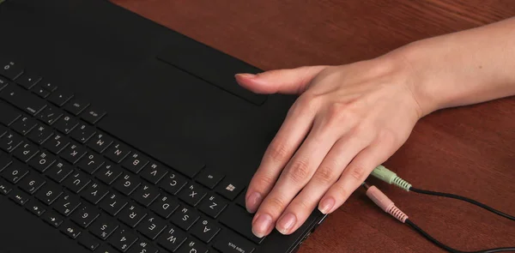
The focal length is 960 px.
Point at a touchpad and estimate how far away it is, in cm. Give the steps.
Location: (210, 66)
Edges: (168, 45), (266, 96)
Apparent size = √((266 − 168)² + (96 − 45)²) = 110 px
Real size ≈ 9.0 cm
Depth = focal length × real size ÷ apparent size = 960 × 9.0 ÷ 110 = 78.5 cm
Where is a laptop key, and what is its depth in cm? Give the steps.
Location: (239, 222)
Edges: (226, 209), (261, 241)
Apparent size = √((261 − 226)² + (241 − 209)²) = 47 px
Real size ≈ 3.3 cm
Depth = focal length × real size ÷ apparent size = 960 × 3.3 ÷ 47 = 67.4 cm
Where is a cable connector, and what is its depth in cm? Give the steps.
Location: (384, 203)
Edges: (365, 185), (405, 220)
Apparent size = √((405 − 365)² + (220 − 185)²) = 53 px
Real size ≈ 3.9 cm
Depth = focal length × real size ÷ apparent size = 960 × 3.9 ÷ 53 = 70.6 cm
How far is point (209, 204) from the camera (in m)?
0.679
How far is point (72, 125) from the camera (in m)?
0.738
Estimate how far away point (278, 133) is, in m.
0.718
